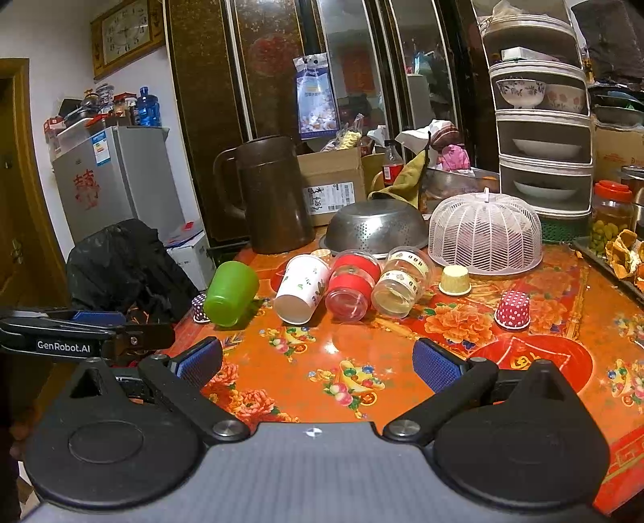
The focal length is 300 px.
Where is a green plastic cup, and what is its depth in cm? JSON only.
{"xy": [230, 294], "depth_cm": 39.6}
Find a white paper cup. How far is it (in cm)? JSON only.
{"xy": [302, 294], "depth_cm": 36.9}
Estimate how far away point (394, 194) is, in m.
0.707
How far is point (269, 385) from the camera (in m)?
0.301
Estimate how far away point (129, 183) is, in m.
1.199
